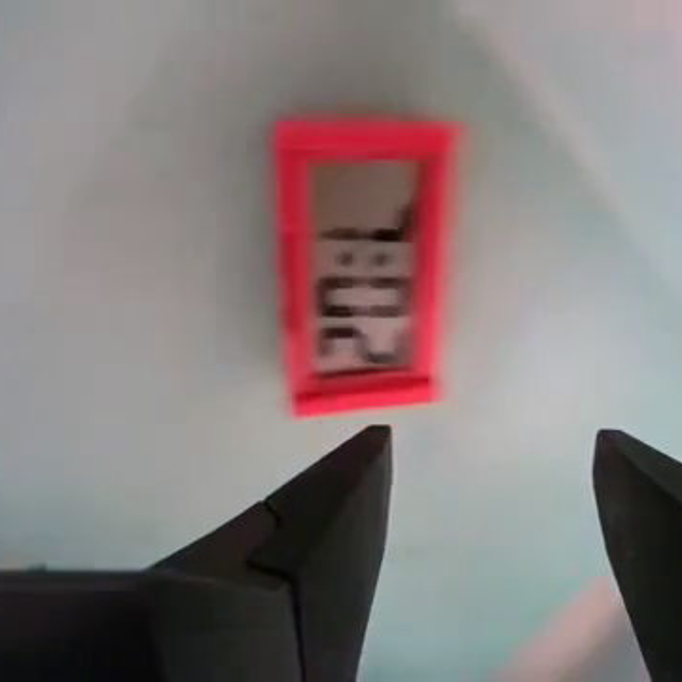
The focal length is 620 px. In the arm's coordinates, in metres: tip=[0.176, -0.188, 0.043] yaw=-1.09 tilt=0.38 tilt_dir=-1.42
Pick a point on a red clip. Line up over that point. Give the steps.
Red clip: pixel (366, 264)
Where the gripper would land: (415, 356)
Offset right in the image ≈ -0.011 m
Offset up in the image ≈ 0.025 m
Image right, in the arm's axes = (cos(yaw), sin(yaw)) = (cos(-1.09), sin(-1.09)) = (0.462, -0.887)
Image up, in the arm's axes = (-sin(yaw), cos(yaw)) = (0.887, 0.462)
Move = offset right * image right + offset up * image up = -0.011 * (0.462, -0.887) + 0.025 * (0.887, 0.462) = (0.017, 0.021) m
Goal = tip + move = (0.176, -0.188) + (0.017, 0.021) = (0.193, -0.167) m
Distance to move = sqrt(0.017^2 + 0.021^2) = 0.027 m
Lined up before the move (within 0.02 m)? 0.027 >= 0.02, so no
